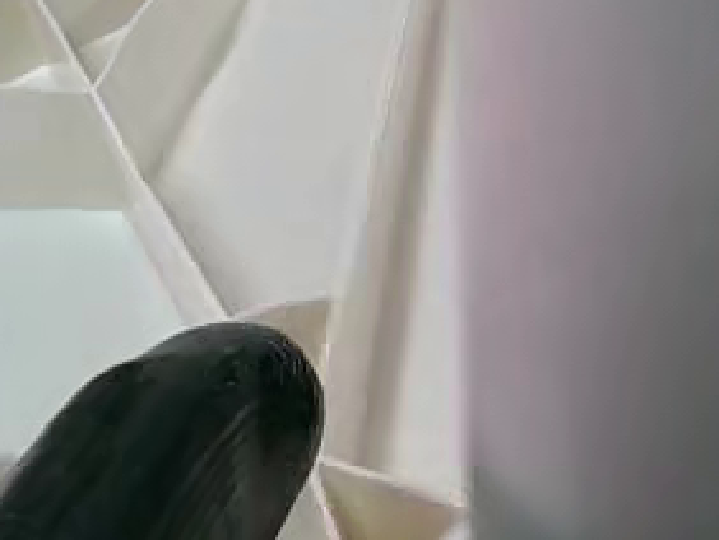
Question: What's the camera depth reading for point <67, 449>? No need to be exact.
Answer: 7 centimeters

Question: For this image, determine the depth of point <169, 510>. No need to be exact.
Answer: 7 centimeters

Question: Looking at this photo, what's the depth of point <202, 98>? No need to be exact.
Answer: 28 centimeters

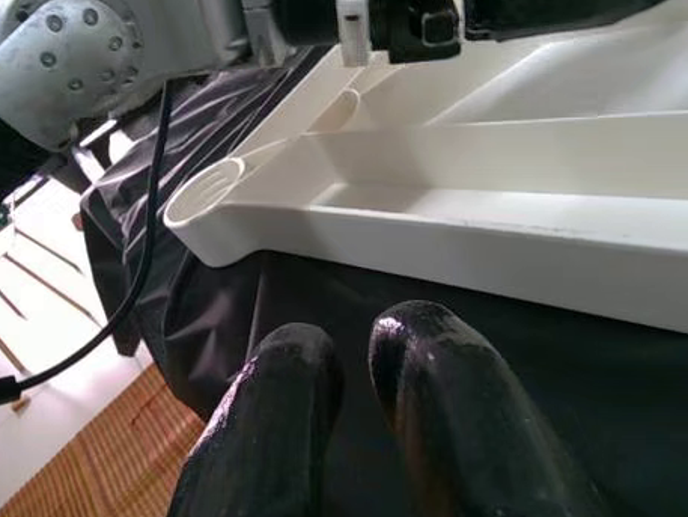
Question: What's the camera depth reading for point <602, 514>? No need to be exact.
Answer: 6 centimeters

Question: For this image, determine the depth of point <316, 210>. No need to be exact.
Answer: 24 centimeters

Question: Looking at this photo, what's the depth of point <234, 329>? No need to be exact.
Answer: 29 centimeters

